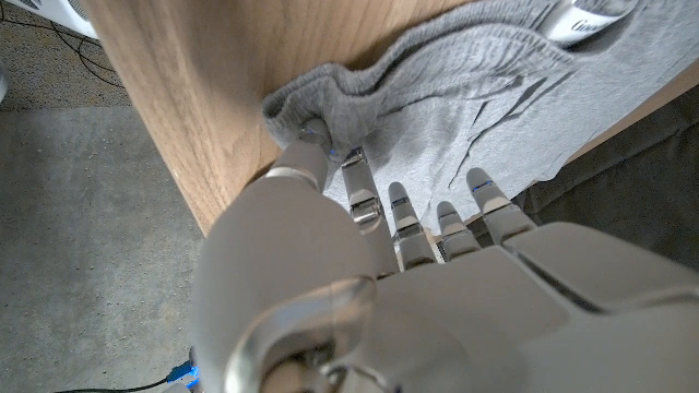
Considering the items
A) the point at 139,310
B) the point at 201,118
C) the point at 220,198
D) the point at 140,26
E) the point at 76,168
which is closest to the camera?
the point at 140,26

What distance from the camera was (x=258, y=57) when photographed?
0.292 feet

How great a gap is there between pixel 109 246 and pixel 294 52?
1.244 meters

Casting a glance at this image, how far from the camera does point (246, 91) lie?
0.322 ft

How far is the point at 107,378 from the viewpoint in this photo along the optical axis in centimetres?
75.7

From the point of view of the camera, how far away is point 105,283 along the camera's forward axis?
872 millimetres

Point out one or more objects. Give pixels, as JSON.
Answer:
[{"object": "white label", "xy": [590, 16]}]

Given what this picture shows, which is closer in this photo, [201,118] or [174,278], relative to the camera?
[201,118]

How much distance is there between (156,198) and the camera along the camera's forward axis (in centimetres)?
105.6

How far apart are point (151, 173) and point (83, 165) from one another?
9.50 inches

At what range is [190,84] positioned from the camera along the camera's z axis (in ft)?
0.291

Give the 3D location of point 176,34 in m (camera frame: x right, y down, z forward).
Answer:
(-0.054, -0.050, 0.075)

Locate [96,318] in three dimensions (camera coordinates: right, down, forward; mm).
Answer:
(-859, 344, 821)

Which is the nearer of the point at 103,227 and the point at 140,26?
the point at 140,26

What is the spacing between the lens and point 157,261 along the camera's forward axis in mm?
945

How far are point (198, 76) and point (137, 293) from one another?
111.9 cm

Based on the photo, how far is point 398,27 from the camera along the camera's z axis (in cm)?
9.9

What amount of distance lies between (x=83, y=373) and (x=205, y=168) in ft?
3.580
